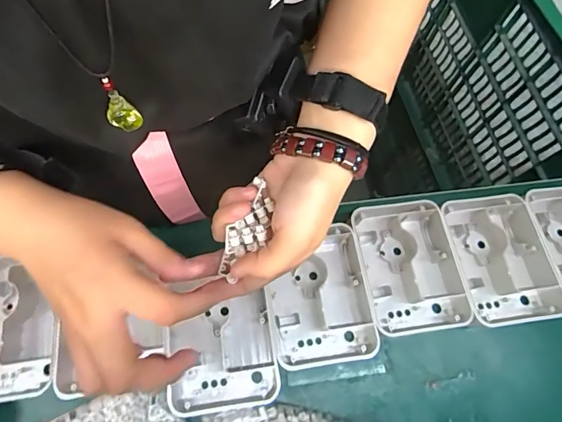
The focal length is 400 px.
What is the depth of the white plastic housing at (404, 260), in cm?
42.2
